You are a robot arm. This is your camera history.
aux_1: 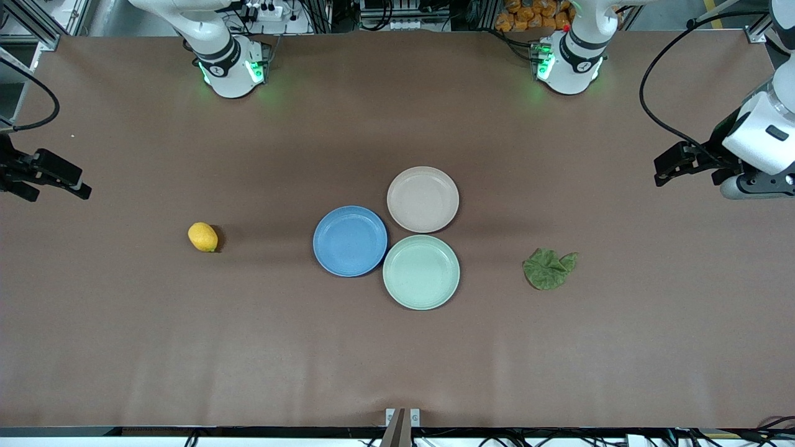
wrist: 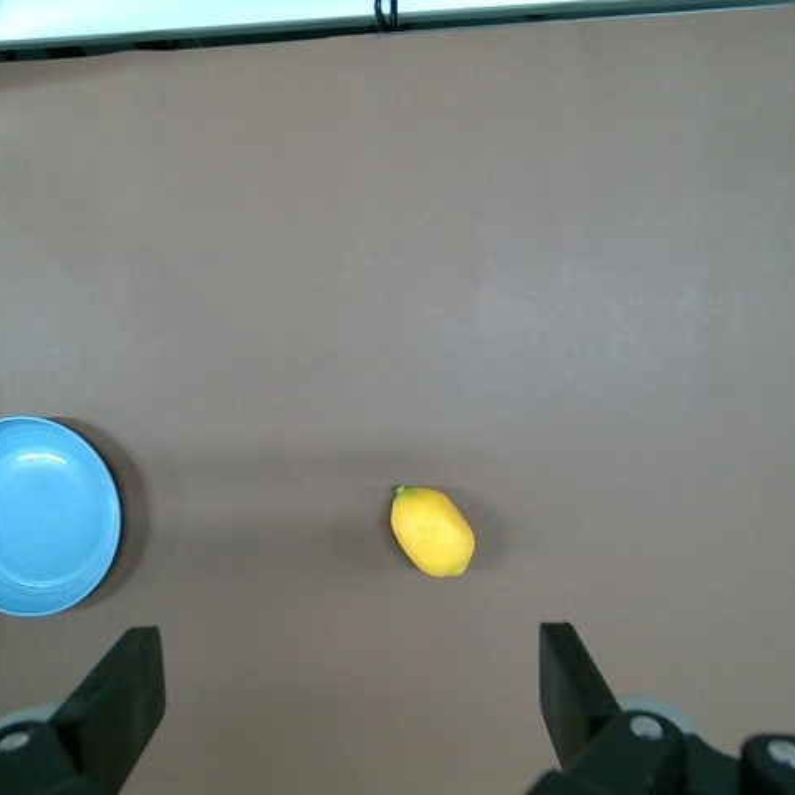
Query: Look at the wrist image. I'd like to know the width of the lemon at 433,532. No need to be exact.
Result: 6 cm
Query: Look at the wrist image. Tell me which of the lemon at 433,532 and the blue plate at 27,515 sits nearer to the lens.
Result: The lemon
